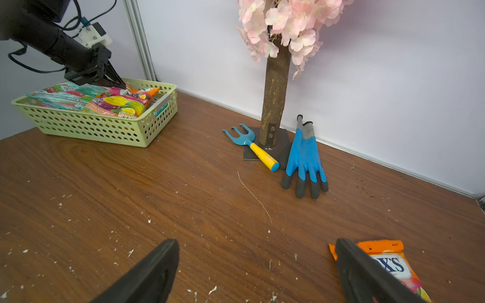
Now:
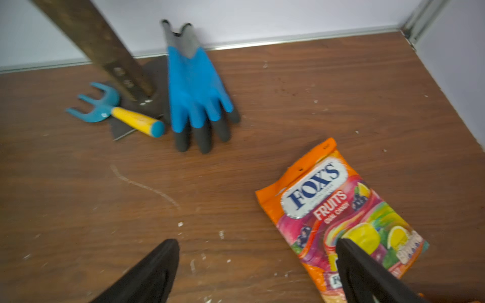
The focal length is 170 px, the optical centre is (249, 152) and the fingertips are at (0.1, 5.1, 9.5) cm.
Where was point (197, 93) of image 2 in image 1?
[305, 161]
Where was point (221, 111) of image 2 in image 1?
[318, 178]
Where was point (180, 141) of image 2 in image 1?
[286, 181]
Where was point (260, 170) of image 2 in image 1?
[334, 231]
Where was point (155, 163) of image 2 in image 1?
[263, 185]
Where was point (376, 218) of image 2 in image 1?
out of view
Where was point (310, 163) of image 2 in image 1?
[379, 249]
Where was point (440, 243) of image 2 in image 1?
out of view
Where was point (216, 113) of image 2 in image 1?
[315, 178]
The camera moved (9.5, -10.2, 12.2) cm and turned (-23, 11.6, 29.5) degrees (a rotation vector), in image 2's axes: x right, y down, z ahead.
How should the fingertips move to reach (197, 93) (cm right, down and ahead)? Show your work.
Same point in image 1: (305, 161)
Lens distortion: small
Without the rotation = (305, 161) rotated by (23, -11.6, -29.5) degrees = (252, 72)
Disparity in x = 252 - 197 = 55 px
Pixels from centre = 252 - 249 = 3 px
Depth = (focal length × move right - pixels from centre × move ahead) / disparity = (170 × 9.5 - 3 × 12.2) / 55 = (1615 - 36.6) / 55 = 1578.4 / 55 = 28.7 cm
Right of the camera ≈ -8.9 cm
Down from the camera ≈ -9.3 cm
From the fingertips = (right, down, depth) - fingertips = (-8.9, -9.3, 28.7) - (0.1, 5.1, 9.5) = (-9.0, -14.4, 19.2) cm
If I closed now, would that point be between the fingertips? no
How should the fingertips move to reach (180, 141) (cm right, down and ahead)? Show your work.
Same point in image 1: (286, 181)
Lens distortion: small
Without the rotation = (286, 181) rotated by (23, -11.6, -29.5) degrees = (244, 101)
Disparity in x = 244 - 180 = 64 px
Pixels from centre = 244 - 249 = -5 px
Depth = (focal length × move right - pixels from centre × move ahead) / disparity = (170 × 9.5 - (-5) × 12.2) / 64 = (1615 - (-61)) / 64 = 1676 / 64 = 26.2 cm
Right of the camera ≈ -10.8 cm
Down from the camera ≈ -1.6 cm
From the fingertips = (right, down, depth) - fingertips = (-10.8, -1.6, 26.2) - (0.1, 5.1, 9.5) = (-10.9, -6.7, 16.7) cm
If I closed now, would that point be between the fingertips? no
